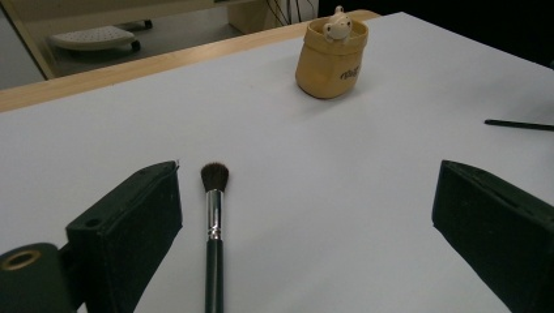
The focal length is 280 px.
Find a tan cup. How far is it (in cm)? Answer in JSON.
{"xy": [331, 60], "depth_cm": 32.8}
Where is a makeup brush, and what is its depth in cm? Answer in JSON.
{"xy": [213, 221], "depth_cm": 22.1}
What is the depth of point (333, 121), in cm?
33.3
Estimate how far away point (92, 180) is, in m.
0.26
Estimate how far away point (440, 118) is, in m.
0.35
